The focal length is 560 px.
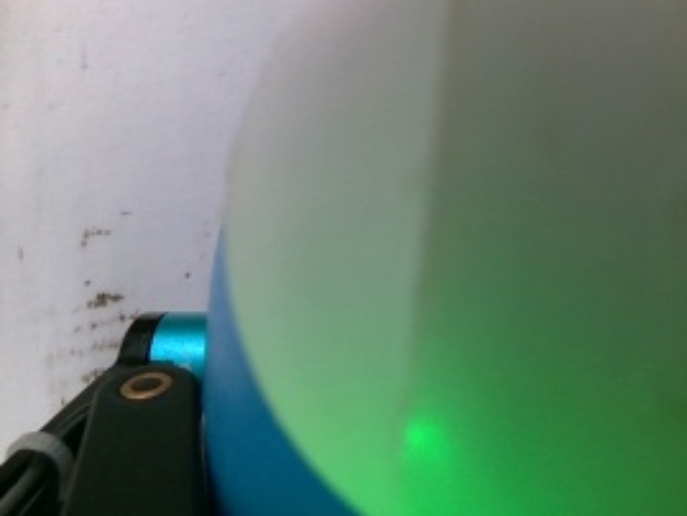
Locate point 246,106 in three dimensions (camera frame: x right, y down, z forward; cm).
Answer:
(-5.0, -7.9, 29.7)

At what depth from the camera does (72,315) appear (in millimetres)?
271

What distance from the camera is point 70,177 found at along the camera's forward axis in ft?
0.947

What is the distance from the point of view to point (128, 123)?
0.295 m

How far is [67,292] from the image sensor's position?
0.899 feet

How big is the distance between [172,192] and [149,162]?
0.020 m

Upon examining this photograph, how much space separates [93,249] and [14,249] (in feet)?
0.122

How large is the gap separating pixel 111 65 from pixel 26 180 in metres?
0.073

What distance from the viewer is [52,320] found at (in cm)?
27.1

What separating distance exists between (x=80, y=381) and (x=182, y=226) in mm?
86

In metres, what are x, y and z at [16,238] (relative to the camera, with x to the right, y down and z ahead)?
(-0.157, -0.009, 0.281)

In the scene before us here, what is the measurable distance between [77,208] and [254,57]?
0.119 meters

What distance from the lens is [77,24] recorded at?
1.017 ft

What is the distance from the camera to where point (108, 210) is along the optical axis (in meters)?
0.284

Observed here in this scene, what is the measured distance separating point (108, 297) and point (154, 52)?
13.2cm

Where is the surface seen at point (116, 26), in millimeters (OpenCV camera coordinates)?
(-120, -123, 309)

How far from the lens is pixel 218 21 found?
12.20 inches

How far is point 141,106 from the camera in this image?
0.298 m
